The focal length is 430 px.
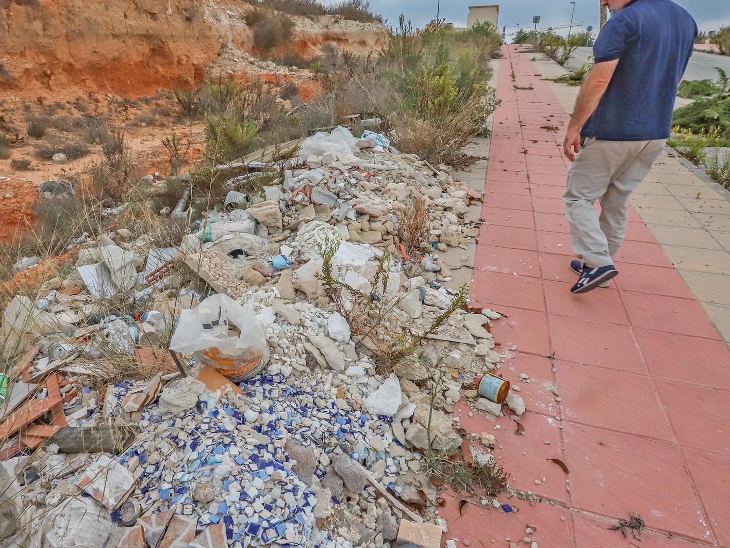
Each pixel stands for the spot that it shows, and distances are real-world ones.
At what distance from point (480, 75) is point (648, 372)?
6.89 m

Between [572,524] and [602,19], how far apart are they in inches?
641

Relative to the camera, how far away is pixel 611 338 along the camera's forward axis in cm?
281

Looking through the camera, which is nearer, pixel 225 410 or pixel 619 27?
pixel 225 410

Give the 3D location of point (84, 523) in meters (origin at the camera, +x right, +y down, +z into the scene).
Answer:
(-0.87, 0.77, 1.25)

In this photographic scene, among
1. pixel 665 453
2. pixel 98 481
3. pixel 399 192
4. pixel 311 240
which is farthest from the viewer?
pixel 399 192

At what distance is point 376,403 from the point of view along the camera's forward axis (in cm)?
209

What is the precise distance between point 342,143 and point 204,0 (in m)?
12.7

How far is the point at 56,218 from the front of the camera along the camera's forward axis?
455 cm

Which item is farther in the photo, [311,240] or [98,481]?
[311,240]

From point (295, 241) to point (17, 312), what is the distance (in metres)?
1.82

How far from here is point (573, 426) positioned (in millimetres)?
2212

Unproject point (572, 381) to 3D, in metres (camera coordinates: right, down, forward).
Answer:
(1.06, 0.56, 2.47)

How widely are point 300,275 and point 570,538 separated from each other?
1.83m

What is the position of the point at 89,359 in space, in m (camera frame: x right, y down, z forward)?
(-1.31, 0.41, 1.91)

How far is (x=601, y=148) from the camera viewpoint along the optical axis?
9.40ft

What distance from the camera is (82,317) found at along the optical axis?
2.36 m

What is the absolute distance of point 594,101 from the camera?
8.75 ft

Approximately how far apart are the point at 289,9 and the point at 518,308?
19.7 metres

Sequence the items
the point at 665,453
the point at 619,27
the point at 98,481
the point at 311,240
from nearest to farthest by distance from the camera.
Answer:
the point at 98,481 < the point at 665,453 < the point at 619,27 < the point at 311,240

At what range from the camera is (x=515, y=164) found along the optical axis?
5.71 meters

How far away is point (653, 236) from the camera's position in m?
4.06

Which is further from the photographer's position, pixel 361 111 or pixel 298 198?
pixel 361 111
